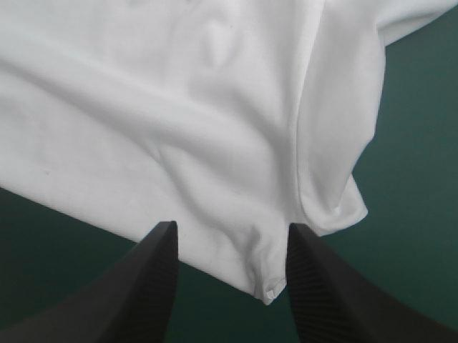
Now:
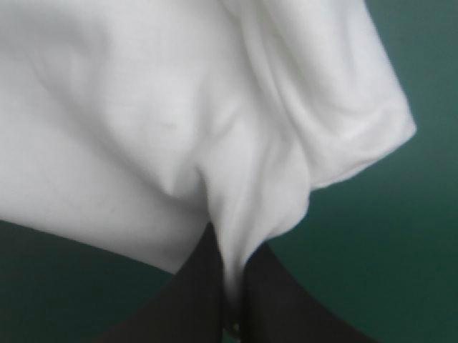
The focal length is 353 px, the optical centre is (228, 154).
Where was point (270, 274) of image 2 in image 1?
on the gripper
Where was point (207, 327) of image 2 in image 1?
on the gripper
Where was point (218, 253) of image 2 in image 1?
on the gripper
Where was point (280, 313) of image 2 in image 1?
on the gripper
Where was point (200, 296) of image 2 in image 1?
on the gripper
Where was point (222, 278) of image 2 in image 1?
on the gripper
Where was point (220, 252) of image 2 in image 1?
on the gripper
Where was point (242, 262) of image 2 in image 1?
on the gripper
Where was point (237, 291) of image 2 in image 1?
on the gripper
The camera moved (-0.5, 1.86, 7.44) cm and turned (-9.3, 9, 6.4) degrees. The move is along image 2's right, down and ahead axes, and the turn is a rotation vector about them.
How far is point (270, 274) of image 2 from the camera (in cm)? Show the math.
In image 1: it moves with the camera, so can't triangulate
Estimated depth ≈ 8.5 cm
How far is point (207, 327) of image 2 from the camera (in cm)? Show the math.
In image 1: it moves with the camera, so can't triangulate
Estimated depth ≈ 6.3 cm
